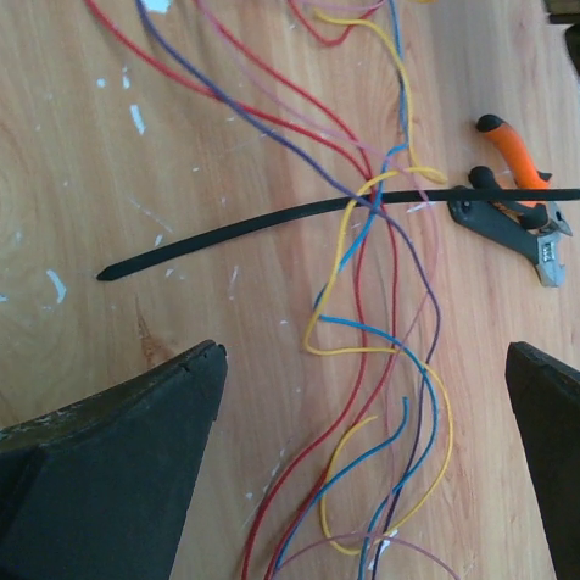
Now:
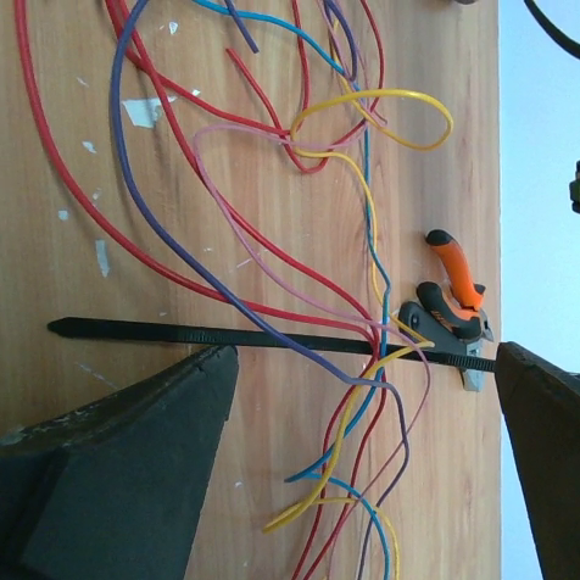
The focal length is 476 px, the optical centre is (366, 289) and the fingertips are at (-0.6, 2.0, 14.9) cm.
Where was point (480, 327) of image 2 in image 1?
[548, 215]
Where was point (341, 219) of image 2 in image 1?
[370, 101]
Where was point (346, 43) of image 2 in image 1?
out of view
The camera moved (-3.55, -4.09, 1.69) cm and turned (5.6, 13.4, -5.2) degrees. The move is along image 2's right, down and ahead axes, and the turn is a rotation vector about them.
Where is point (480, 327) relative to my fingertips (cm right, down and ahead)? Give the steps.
Same point in image 1: (548, 215)
Lens distortion: small
Without the rotation = (548, 215) rotated by (-5.6, -13.4, 5.2) degrees = (431, 276)
Disparity in y = 276 − 327 = -51 px
Pixels from centre = 276 − 289 = -13 px
Depth = (focal length × move down − pixels from centre × move ahead) / disparity = (476 × (-4.09) − (-13) × 1.69) / (-51) = (-1946.84 − (-21.97)) / (-51) = -1924.87 / (-51) = 37.7 cm
Right of the camera = (x − centre x) × depth / focal length = (480 − 366) × 37.7 / 476 = 9.0 cm
Down from the camera = (y − centre y) × depth / focal length = (327 − 289) × 37.7 / 476 = 3.0 cm
Offset = (right, down, depth) − fingertips = (9.0, 3.0, 37.7) − (-0.6, 2.0, 14.9) = (9.6, 1.0, 22.8) cm
Between the fingers? no
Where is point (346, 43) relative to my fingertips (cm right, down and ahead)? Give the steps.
Same point in image 1: out of view, so can't triangulate
Depth ≈ 22.7 cm
Right of the camera ≈ -1.0 cm
Down from the camera ≈ -11.9 cm
Offset = (right, down, depth) − fingertips = (-1.0, -11.9, 22.7) − (-0.6, 2.0, 14.9) = (-0.4, -13.9, 7.8) cm
Between the fingers? no
